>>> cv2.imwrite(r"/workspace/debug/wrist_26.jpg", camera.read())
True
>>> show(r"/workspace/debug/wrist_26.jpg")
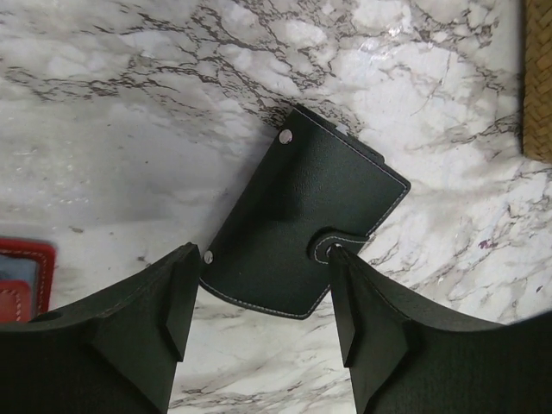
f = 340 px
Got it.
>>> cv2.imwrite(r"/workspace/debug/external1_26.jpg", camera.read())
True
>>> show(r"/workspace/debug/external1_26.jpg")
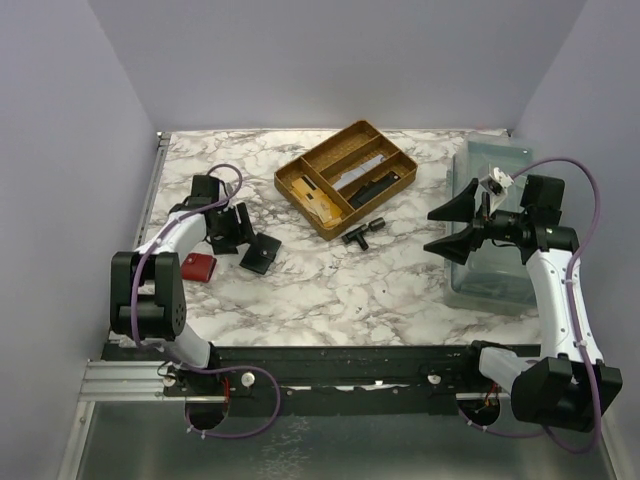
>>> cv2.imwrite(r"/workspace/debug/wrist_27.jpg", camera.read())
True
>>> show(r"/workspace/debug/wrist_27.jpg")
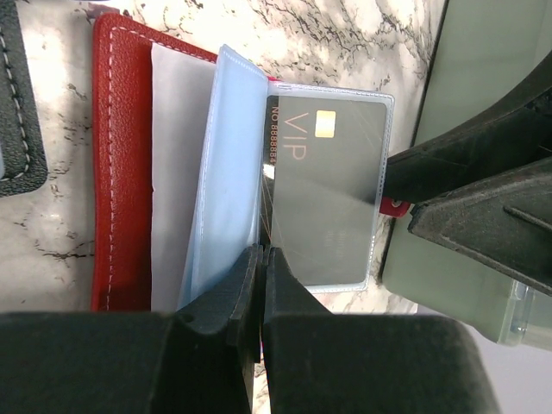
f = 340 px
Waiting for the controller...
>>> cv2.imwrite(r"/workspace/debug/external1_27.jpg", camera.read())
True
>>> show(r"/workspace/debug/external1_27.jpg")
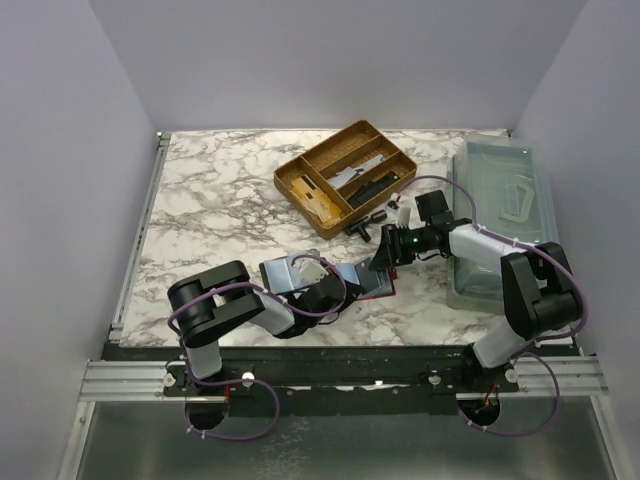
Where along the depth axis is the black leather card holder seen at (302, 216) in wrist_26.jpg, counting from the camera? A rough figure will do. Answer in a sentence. It's 0.17m away.
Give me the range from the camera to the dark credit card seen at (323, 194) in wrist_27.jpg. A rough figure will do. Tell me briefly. Close to 0.15m.
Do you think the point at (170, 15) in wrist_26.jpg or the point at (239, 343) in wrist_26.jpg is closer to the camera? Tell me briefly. Closer: the point at (170, 15) in wrist_26.jpg
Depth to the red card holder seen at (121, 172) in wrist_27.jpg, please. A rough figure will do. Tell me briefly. Close to 0.09m.
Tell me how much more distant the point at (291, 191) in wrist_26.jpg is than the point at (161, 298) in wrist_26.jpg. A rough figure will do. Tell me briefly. 0.06m behind.
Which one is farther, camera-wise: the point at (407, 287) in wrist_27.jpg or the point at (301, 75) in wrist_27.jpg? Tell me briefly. The point at (407, 287) in wrist_27.jpg, by depth.
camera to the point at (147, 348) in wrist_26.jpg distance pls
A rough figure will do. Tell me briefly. Around 0.09m.
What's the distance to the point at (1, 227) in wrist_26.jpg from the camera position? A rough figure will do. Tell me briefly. Roughly 0.14m from the viewpoint.
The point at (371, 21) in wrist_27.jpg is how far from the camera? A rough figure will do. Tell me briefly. 0.22m from the camera.
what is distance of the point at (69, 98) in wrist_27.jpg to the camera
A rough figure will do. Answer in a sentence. The point at (69, 98) in wrist_27.jpg sits about 0.08m away.
